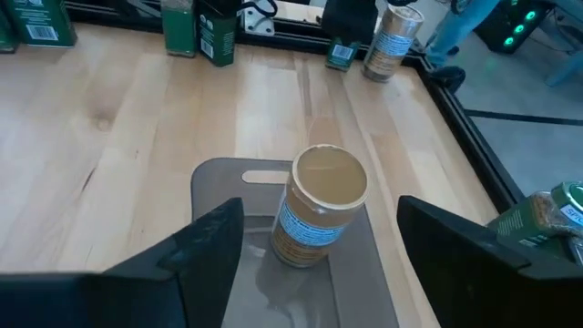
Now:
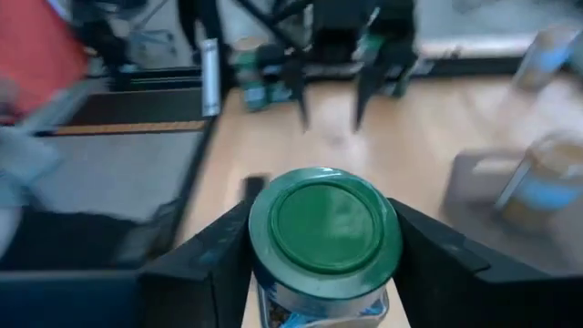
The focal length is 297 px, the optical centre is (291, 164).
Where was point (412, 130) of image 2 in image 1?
[217, 112]
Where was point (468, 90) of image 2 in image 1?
[310, 71]
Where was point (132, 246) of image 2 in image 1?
out of view
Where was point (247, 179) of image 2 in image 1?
out of view
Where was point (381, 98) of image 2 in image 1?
[198, 64]
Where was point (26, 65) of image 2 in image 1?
out of view
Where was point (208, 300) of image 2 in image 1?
on the gripper
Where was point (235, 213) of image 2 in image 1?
on the gripper
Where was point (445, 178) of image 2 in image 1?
hidden
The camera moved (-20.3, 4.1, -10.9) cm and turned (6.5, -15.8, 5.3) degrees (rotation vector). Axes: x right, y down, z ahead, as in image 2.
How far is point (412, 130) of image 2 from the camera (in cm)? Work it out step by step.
Same point in image 1: (217, 112)
Lens distortion: small
Corrected for the turn = (217, 112) rotated by (-6.5, 15.8, -5.3) degrees = (298, 150)
Parallax in x = 298 - 412 = -114 px
Pixels from centre = 298 - 291 = 7 px
Depth = (focal length × move right - pixels from centre × move ahead) / parallax = (297 × (-20.3) - 7 × (-10.9)) / (-114) = (-6029.1 - (-76.3)) / (-114) = -5952.8 / (-114) = 52.2 cm
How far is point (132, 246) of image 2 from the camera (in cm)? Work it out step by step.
Same point in image 1: out of view, so can't triangulate
Depth ≈ 32.0 cm
